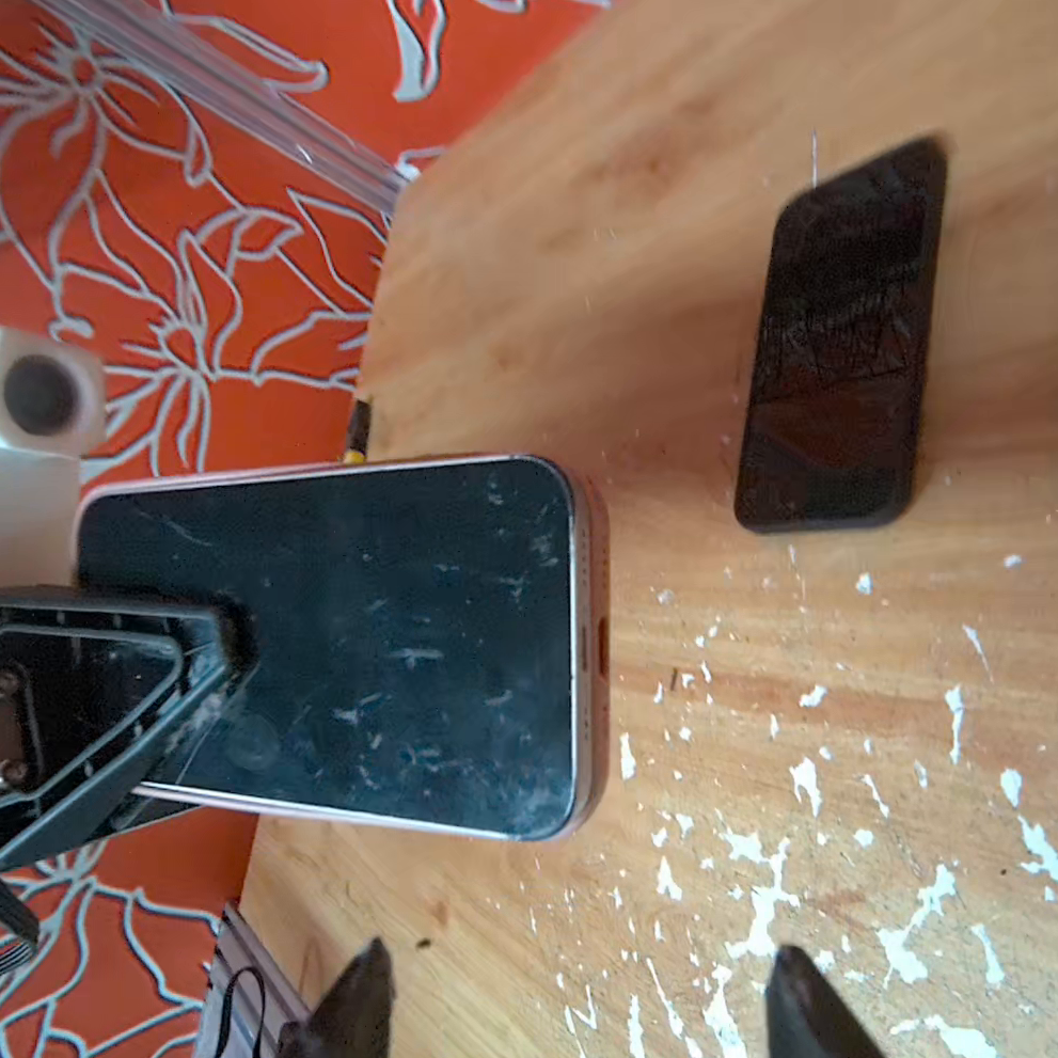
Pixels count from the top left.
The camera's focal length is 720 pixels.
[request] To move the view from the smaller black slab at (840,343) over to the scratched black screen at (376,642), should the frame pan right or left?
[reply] left
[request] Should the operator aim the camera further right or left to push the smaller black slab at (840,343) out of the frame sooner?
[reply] left
